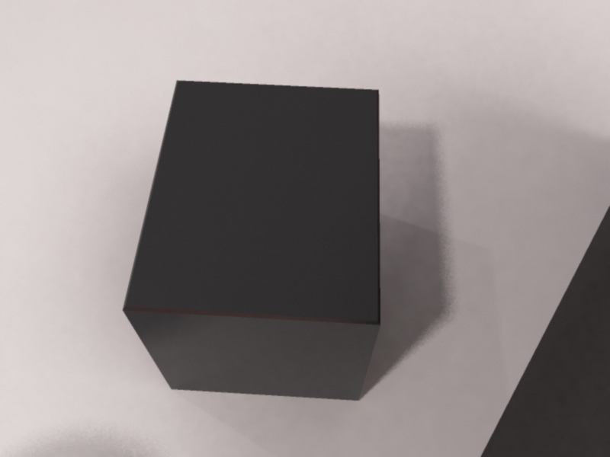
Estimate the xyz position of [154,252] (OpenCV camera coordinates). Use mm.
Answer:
(-44, 7, 179)

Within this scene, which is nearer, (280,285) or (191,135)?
(280,285)

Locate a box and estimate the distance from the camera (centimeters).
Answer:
(262,241), 18.1 centimeters

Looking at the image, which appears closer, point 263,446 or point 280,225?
point 280,225

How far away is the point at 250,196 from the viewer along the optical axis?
7.47 inches

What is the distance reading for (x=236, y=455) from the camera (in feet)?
0.73

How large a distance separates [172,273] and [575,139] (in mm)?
222

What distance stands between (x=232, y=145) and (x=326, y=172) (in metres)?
0.03

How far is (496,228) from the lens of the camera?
274 mm

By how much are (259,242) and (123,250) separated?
109 millimetres

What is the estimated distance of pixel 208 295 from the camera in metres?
0.17

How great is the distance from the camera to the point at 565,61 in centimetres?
33.0

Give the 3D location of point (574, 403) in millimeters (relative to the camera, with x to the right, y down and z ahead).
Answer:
(60, 39, 134)

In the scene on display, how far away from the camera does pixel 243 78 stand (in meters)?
0.32

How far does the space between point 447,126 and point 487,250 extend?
0.07 m

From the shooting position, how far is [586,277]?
0.22 metres

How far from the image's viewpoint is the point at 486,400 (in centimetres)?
23.3

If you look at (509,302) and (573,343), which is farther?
(509,302)
